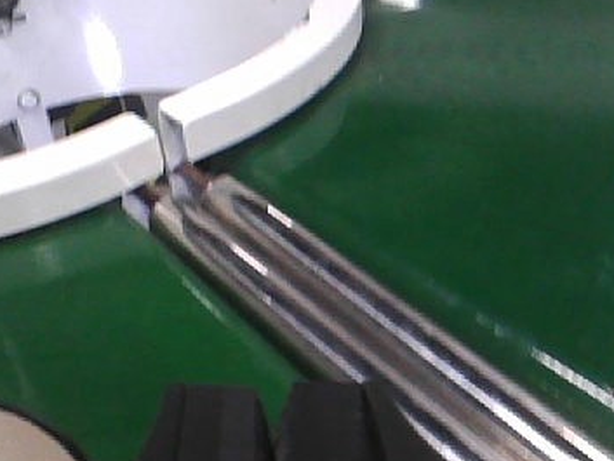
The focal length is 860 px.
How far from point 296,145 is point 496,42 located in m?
0.216

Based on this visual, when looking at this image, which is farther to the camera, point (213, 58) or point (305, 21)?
point (213, 58)

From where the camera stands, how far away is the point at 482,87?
2.204 ft

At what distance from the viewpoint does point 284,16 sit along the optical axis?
2.920ft

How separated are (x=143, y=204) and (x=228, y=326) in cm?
14.4

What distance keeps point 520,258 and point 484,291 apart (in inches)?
1.41

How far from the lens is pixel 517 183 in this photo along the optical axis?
1.874 ft

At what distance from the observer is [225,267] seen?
0.525 m

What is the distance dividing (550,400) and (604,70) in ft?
1.124

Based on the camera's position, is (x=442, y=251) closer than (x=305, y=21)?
Yes

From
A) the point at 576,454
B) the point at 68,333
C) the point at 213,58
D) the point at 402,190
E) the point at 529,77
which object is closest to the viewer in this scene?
the point at 576,454

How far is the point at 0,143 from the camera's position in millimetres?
1065

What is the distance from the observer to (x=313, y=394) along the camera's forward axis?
115 mm

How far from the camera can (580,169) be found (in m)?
0.577

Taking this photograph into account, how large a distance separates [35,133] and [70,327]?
25.95 inches

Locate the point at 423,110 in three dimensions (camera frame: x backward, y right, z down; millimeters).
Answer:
(-653, 87, -90)

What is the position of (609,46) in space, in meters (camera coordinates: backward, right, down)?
(-0.710, 0.243, -0.149)

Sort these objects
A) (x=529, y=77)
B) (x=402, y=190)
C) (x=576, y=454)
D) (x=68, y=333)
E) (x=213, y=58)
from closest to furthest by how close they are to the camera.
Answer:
1. (x=576, y=454)
2. (x=68, y=333)
3. (x=402, y=190)
4. (x=529, y=77)
5. (x=213, y=58)

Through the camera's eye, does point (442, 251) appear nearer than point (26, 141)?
Yes

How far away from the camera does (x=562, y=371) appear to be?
1.450ft

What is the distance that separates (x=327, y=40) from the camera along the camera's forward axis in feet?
2.205

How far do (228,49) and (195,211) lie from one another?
0.459m

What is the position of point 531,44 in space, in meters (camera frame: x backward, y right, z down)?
(-0.723, 0.185, -0.154)
